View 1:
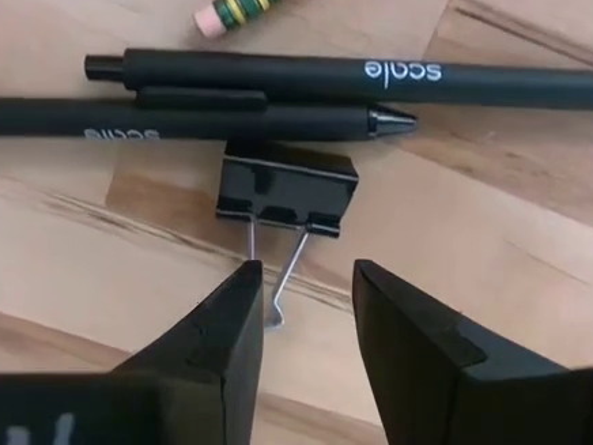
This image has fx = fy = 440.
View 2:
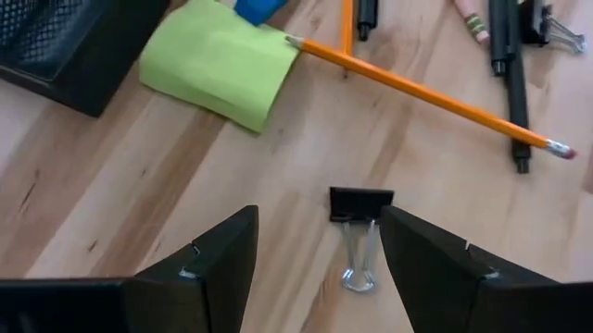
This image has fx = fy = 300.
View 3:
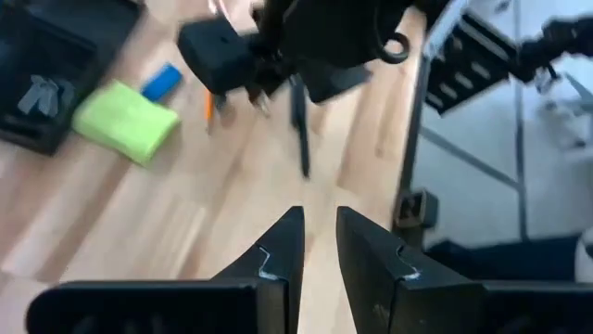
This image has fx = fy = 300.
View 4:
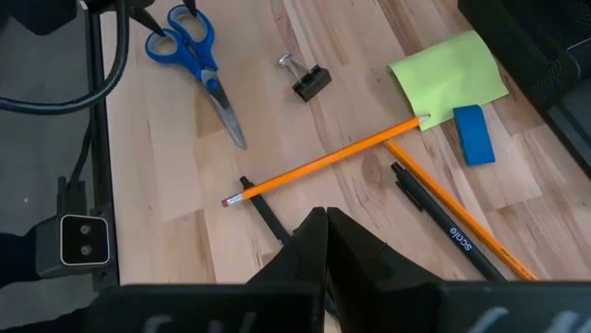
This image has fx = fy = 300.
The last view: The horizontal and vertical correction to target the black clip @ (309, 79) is 0.3 cm to the left and 3.5 cm up.
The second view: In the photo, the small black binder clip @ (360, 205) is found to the right of the gripper.
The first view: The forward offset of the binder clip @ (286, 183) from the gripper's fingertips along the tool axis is 0.7 cm.
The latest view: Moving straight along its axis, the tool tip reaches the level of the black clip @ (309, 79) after 19.6 cm.
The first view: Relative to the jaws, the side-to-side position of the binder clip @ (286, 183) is 0.7 cm to the left.
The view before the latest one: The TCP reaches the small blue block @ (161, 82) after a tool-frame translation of 16.5 cm to the left, 3.3 cm up and 25.3 cm forward.
